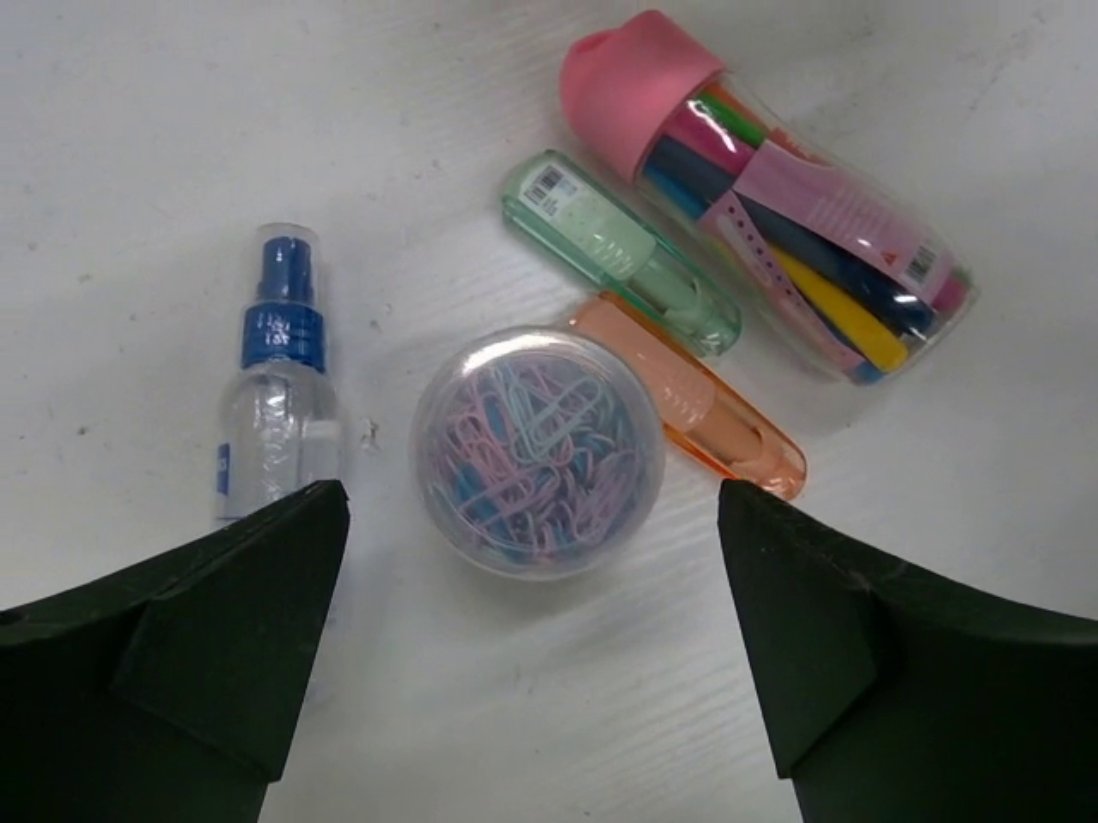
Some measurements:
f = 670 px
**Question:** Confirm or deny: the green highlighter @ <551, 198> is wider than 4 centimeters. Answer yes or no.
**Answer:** No.

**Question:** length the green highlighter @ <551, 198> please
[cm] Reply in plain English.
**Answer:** Around 9 centimeters long.

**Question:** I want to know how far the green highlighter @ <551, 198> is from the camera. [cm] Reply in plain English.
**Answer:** Roughly 20 centimeters.

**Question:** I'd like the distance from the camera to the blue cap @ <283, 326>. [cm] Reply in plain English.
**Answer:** It's roughly 18 centimeters from the lens.

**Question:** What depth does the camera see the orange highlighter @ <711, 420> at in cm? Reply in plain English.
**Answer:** 20 centimeters, roughly.

